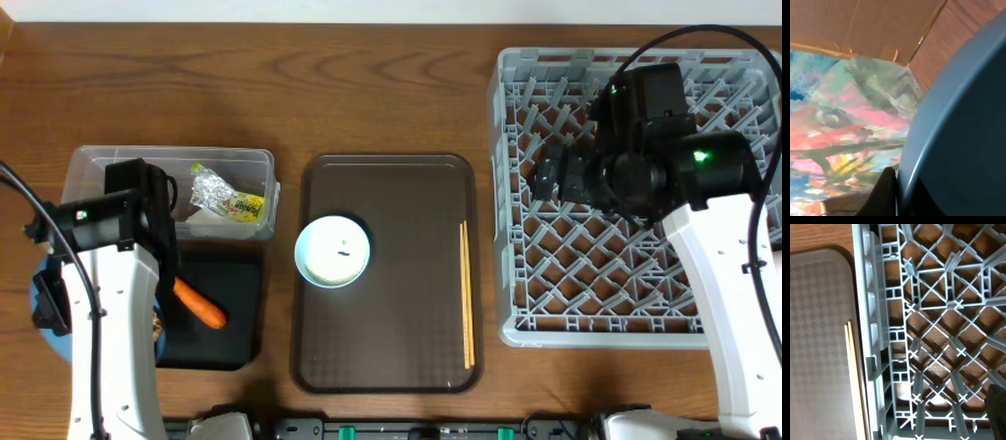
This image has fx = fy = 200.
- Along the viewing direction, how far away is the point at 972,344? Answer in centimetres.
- 30.5cm
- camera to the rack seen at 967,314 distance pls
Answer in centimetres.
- 29.6cm
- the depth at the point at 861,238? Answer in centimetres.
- 22.2cm
